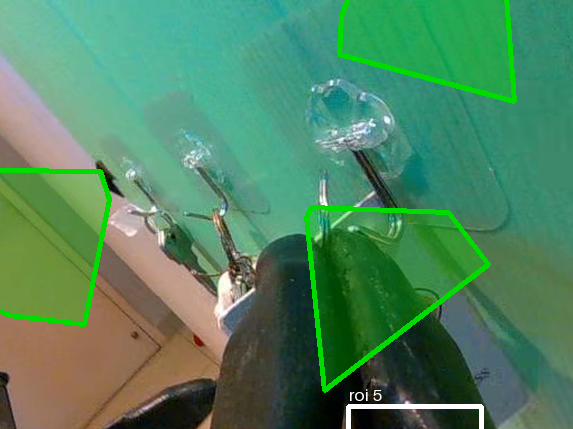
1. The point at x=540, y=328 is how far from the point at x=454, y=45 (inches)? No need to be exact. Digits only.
3
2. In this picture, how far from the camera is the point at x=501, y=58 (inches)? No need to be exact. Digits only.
3
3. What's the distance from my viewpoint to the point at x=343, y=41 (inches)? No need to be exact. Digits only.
3
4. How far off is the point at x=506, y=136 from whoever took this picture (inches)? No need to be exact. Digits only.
3
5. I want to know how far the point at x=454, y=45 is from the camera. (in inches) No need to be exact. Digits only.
3
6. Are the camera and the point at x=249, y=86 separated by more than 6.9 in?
no
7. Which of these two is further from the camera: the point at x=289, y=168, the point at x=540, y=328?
point at x=289, y=168
